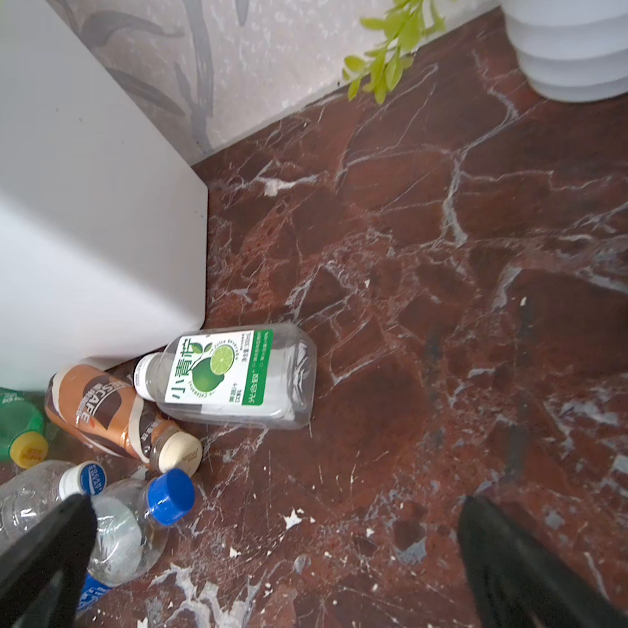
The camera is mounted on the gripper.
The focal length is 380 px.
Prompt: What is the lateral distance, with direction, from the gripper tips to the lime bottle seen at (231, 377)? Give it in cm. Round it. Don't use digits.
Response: Left by three centimetres.

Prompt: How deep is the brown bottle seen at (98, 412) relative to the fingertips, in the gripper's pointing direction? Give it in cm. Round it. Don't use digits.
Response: Eighteen centimetres.

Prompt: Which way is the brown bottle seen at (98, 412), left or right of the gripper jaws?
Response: Left.

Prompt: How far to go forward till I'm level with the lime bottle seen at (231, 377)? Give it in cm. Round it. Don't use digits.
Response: Sixteen centimetres.

